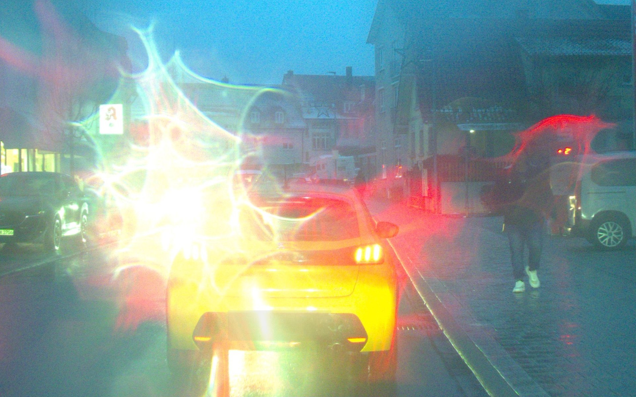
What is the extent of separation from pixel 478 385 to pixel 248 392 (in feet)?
5.80

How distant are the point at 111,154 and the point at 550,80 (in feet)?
65.7

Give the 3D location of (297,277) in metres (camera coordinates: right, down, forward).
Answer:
(-0.14, 0.53, 7.68)

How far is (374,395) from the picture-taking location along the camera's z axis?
764cm

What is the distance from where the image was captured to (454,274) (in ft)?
55.7

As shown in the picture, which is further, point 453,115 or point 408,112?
point 408,112

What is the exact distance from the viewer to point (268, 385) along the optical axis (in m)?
7.58

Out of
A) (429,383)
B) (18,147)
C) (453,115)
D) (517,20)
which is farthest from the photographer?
(517,20)

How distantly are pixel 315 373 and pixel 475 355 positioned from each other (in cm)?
227

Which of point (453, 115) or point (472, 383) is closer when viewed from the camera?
point (472, 383)

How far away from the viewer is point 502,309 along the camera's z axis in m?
12.5

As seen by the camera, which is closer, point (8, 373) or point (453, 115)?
point (8, 373)

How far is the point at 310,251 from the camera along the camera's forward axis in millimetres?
7746

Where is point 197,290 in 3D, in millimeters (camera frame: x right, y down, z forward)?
(-818, 622, 7746)

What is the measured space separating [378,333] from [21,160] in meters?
32.6

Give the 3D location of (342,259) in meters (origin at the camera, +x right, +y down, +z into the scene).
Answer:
(0.16, 0.41, 7.69)

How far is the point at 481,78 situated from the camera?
179 ft

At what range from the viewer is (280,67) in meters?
7.55

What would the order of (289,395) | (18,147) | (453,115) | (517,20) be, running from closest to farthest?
(289,395) < (18,147) < (453,115) < (517,20)

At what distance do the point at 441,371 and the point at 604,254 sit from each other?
39.7 ft

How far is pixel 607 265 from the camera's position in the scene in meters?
17.8

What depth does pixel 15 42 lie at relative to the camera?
50.7 meters

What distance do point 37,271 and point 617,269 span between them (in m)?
11.5
